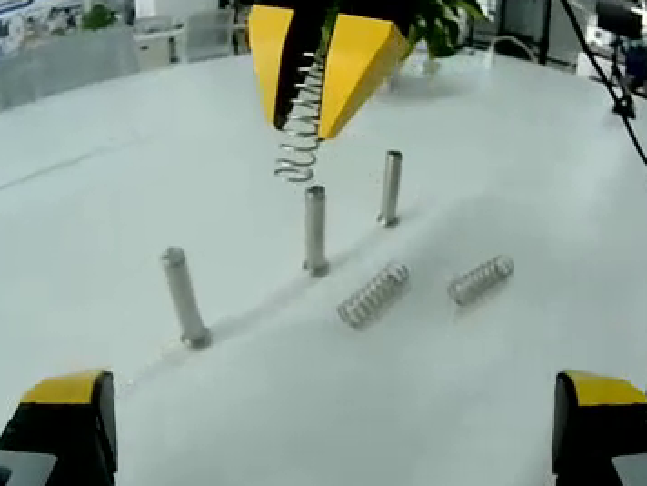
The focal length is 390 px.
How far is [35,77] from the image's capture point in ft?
2.426

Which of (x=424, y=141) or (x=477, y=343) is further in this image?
(x=424, y=141)

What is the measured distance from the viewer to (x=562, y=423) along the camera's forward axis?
85 mm

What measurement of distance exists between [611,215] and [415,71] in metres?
0.712

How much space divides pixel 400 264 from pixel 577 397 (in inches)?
6.89

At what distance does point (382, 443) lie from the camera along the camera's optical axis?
6.01 inches

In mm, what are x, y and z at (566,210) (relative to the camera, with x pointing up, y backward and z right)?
(28, -326, 240)

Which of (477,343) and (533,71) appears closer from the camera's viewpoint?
(477,343)

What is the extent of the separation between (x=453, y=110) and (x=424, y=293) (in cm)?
47.1

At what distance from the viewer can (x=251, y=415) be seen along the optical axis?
16.4 centimetres

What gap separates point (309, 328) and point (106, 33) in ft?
3.443

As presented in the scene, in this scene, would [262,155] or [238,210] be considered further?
[262,155]

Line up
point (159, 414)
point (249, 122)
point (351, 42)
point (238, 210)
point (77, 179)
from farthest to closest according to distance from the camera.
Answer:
point (249, 122) → point (77, 179) → point (238, 210) → point (159, 414) → point (351, 42)

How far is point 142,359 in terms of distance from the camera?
7.28 inches

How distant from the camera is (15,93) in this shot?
2.365 ft

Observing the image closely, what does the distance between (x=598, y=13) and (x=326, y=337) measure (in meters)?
5.637

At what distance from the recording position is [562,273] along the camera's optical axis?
0.806 feet

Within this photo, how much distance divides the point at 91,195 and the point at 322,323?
275 mm

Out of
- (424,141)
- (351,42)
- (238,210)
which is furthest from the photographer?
(424,141)

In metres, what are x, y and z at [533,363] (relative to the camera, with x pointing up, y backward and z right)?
(-0.068, -0.184, 0.115)

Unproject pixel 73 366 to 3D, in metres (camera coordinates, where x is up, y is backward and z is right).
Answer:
(-0.071, -0.173, -0.137)

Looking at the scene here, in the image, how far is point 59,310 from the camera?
0.207 metres

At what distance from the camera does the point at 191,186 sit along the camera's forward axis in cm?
34.8
